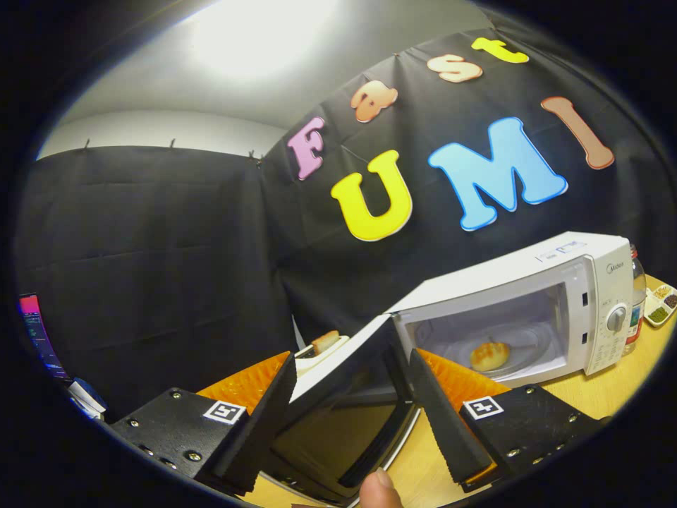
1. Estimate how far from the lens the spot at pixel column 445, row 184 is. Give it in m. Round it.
about 0.59 metres
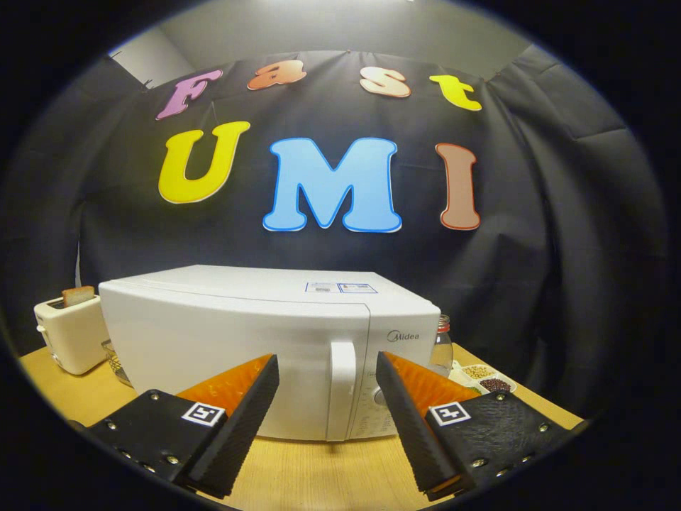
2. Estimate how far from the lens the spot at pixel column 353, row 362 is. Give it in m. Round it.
about 0.17 metres
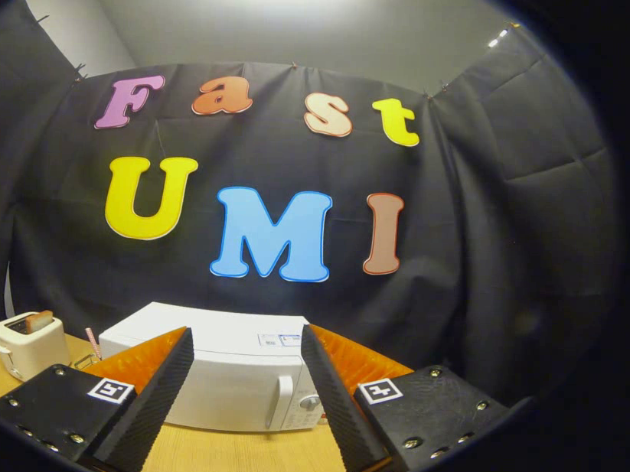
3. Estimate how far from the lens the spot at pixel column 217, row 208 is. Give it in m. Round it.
about 0.67 metres
